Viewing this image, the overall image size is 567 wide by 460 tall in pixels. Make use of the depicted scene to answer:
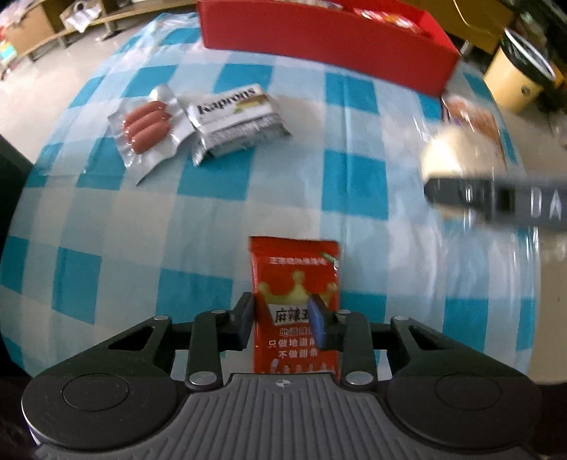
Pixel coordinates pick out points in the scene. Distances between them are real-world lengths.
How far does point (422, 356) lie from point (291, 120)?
207mm

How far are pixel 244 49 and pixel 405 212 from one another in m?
0.247

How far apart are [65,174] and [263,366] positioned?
9.98 inches

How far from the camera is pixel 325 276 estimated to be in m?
0.147

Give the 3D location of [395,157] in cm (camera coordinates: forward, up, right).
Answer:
(21.2, 7.3, 9.9)

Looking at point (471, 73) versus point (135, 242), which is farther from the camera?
point (471, 73)

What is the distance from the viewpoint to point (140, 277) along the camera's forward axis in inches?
6.80

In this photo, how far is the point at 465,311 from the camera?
0.178 meters

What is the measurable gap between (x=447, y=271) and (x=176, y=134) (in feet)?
0.813

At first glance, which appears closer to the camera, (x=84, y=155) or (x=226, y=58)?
(x=84, y=155)

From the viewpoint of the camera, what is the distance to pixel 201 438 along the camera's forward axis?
1.55 inches

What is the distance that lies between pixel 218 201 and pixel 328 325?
0.126 metres

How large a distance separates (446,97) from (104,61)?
46.1 cm

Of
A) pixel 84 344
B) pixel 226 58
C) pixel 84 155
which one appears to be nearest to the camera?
pixel 84 344

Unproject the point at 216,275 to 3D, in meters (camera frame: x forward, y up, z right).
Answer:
(0.176, -0.025, -0.046)

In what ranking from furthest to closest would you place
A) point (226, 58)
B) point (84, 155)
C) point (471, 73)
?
point (471, 73)
point (226, 58)
point (84, 155)

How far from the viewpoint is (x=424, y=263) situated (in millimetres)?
187

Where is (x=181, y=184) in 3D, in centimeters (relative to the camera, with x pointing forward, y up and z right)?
(19.2, 4.3, -7.8)

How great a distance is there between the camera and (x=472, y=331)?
0.569ft

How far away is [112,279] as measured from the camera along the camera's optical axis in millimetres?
171

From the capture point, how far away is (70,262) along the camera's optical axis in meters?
0.171

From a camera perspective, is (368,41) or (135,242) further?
(368,41)

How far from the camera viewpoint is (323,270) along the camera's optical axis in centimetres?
14.7
